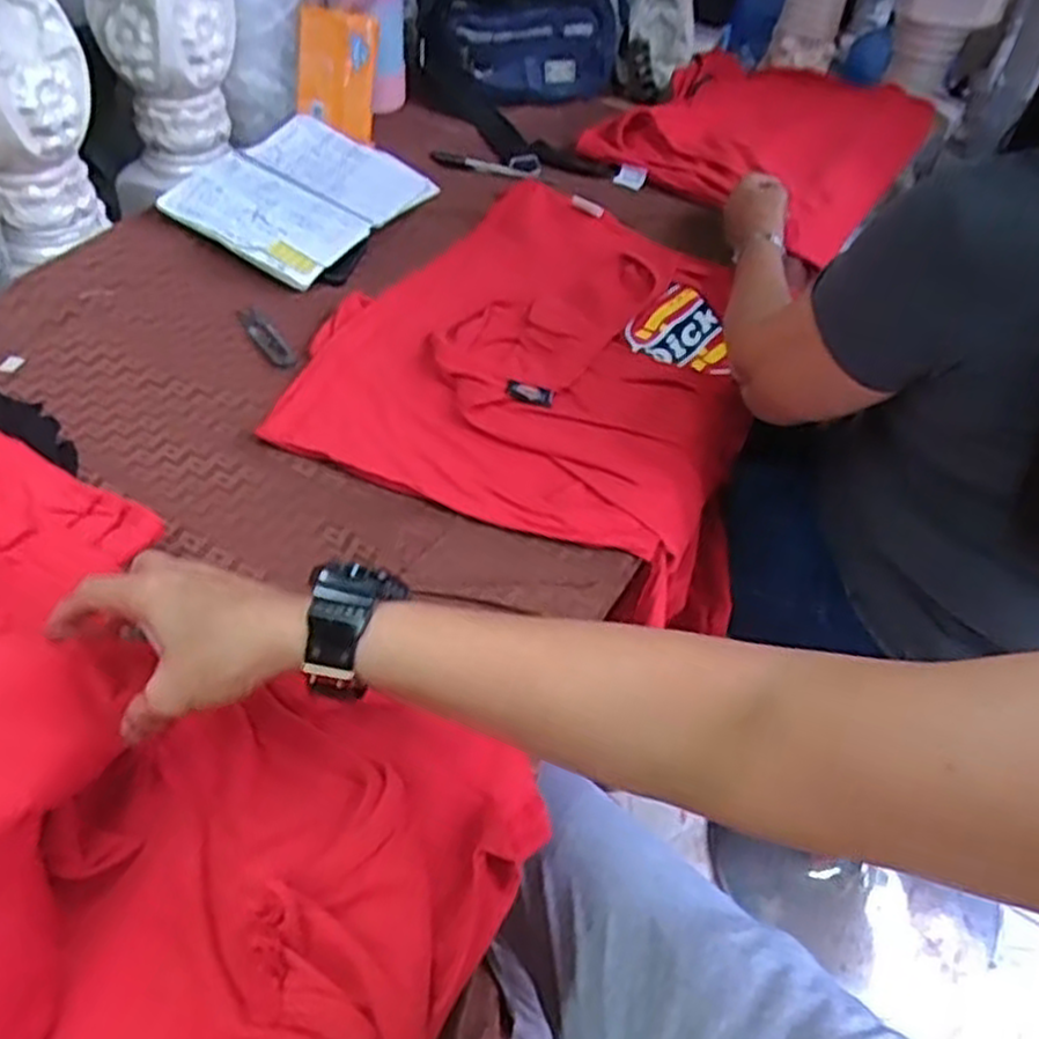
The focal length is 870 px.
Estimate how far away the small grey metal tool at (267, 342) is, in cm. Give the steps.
Edge pixels: (244, 309), (288, 368)
Real size across the view ~ 6.8 cm
Size in pixels = sqrt((288 - 244)**2 + (368 - 309)**2) = 74 px
Depth = focal length * real size / size in pixels = 870 * 6.8 / 74 = 79.9 cm
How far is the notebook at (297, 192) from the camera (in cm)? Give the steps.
Edge pixels: (157, 207), (438, 187)
Real size across the view ~ 30.3 cm
Size in pixels = sqrt((438 - 157)**2 + (207 - 187)**2) = 282 px
Depth = focal length * real size / size in pixels = 870 * 30.3 / 282 = 93.5 cm
